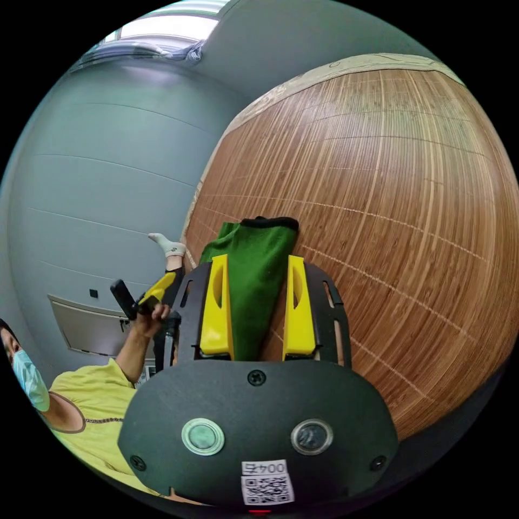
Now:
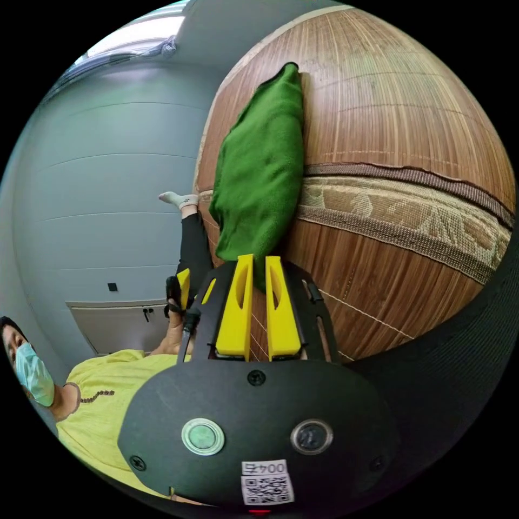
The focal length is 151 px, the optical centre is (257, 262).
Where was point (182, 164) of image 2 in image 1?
[180, 191]
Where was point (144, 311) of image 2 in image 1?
[121, 321]
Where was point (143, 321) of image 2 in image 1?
[118, 329]
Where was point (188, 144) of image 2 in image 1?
[190, 171]
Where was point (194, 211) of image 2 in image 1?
[179, 264]
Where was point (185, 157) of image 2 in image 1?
[185, 185]
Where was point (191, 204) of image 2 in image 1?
[177, 254]
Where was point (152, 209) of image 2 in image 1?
[142, 230]
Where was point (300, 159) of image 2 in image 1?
hidden
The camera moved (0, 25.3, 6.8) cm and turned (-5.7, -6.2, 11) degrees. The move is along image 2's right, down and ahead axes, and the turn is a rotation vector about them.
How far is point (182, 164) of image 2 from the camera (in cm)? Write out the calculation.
In image 1: (180, 191)
Lens distortion: too large to triangulate
Depth by eye: about 102.9 cm
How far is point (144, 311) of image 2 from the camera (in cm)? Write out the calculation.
In image 1: (121, 321)
Lens distortion: too large to triangulate
Depth by eye: about 131.5 cm
